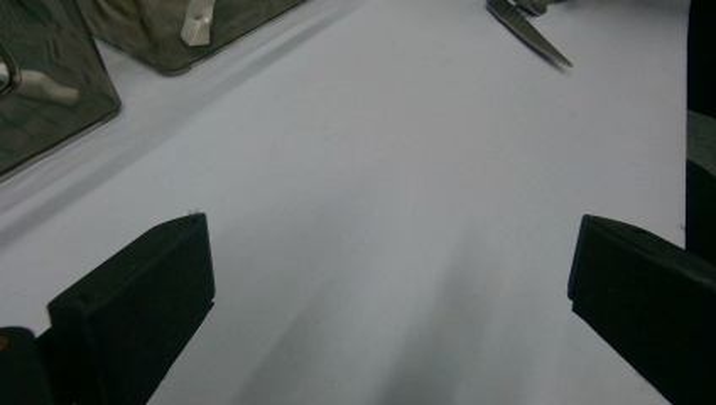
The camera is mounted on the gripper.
Input: Estimate depth: the surface at 308,56. (in centimetres)
Output: The z-distance from the camera to the surface at 308,56 is 23.0 cm.
Input: How far does the surface at 699,361 sit from the surface at 453,257? (in centimetres)
Output: A string stretched from the surface at 453,257 to the surface at 699,361 would measure 9.4 cm.
Input: For this photo, is the surface at 75,183 or the surface at 699,361 closer to the camera?
Output: In this photo, of the surface at 75,183 and the surface at 699,361, the one closer to the camera is the surface at 699,361.
Input: Can you estimate how far the surface at 603,304 is from the surface at 323,194? (in centimetres)
Output: The surface at 323,194 and the surface at 603,304 sit about 11.4 cm from each other.
Input: Now determine: the surface at 603,304 or the surface at 453,257, which is farther from the camera?
Output: Between the surface at 603,304 and the surface at 453,257, the one lying at greater depth is the surface at 453,257.
